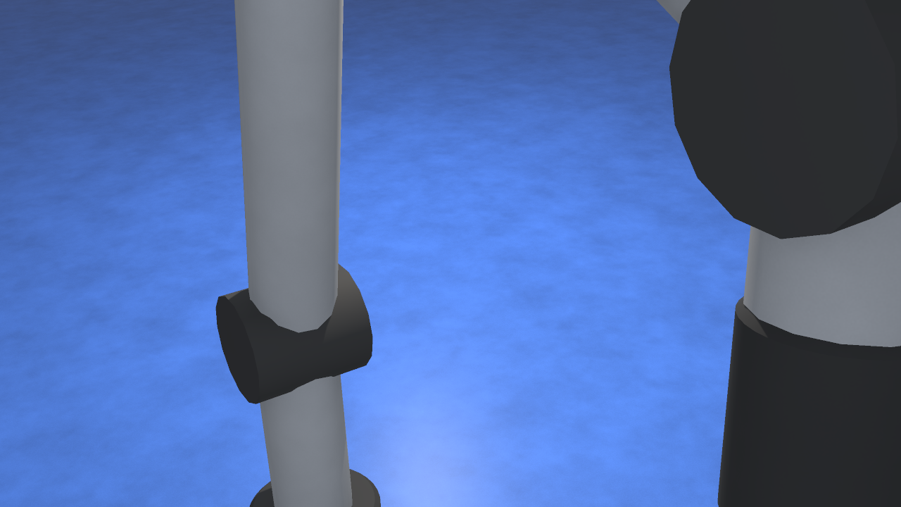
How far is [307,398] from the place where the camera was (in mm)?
675

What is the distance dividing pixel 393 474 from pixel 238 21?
431mm

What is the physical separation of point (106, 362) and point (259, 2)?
1.941 ft

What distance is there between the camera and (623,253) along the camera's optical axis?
3.848 ft

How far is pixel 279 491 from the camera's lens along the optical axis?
0.72 m

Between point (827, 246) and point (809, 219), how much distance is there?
1.5 cm

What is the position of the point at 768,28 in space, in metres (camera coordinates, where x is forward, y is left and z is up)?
(0.254, -0.080, 0.057)

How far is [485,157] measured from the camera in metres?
1.46

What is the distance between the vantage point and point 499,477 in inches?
32.37

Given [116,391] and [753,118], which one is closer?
[753,118]

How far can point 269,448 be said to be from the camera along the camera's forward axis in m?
0.71

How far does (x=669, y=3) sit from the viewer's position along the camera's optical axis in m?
0.30

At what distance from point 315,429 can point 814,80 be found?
1.652 feet

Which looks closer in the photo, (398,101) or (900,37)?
(900,37)

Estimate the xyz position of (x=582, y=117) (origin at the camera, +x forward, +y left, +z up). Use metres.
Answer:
(1.600, -0.209, 0.215)

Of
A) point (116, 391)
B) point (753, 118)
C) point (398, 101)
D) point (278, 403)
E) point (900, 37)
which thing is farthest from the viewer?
point (398, 101)

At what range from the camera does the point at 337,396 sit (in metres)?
0.69

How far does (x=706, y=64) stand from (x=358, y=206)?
1.06 m

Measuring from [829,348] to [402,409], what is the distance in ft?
2.18

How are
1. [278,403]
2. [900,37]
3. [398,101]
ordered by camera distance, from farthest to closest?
[398,101] > [278,403] > [900,37]

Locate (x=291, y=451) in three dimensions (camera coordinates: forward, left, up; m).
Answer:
(0.693, 0.109, -0.136)

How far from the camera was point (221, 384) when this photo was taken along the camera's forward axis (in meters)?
0.96
